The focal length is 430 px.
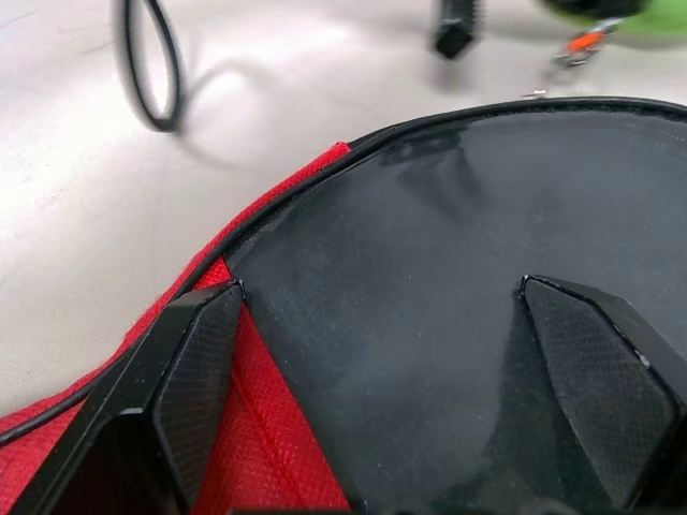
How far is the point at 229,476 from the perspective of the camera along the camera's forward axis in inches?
3.15

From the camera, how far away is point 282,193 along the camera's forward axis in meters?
0.112

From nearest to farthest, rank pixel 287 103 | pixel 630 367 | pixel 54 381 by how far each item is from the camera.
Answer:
pixel 630 367, pixel 54 381, pixel 287 103

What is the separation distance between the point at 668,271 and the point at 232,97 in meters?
0.145

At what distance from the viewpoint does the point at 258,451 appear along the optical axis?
82mm

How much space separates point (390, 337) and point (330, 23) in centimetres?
13.7

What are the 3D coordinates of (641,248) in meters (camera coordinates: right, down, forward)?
(0.081, -0.002, 0.112)

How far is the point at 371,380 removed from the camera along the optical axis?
0.308ft

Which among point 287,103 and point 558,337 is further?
point 287,103

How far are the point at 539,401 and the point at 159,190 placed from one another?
0.118 m

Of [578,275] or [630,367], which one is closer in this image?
[630,367]

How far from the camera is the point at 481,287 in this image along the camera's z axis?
10.5cm

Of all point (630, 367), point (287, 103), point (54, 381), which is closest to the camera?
point (630, 367)

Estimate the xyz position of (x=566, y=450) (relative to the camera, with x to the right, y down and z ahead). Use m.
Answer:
(0.048, 0.040, 0.087)

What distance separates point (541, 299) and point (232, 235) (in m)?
0.074

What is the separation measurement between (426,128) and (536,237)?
0.150 feet

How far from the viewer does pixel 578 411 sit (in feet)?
0.255

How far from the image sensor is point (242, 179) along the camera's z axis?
0.438 ft

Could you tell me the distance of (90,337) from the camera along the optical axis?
105 mm

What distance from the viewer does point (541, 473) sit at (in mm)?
84

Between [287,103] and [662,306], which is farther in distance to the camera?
[287,103]

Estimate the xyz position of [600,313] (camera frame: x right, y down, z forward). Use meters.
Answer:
(0.046, 0.010, 0.073)

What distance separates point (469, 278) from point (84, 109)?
142mm
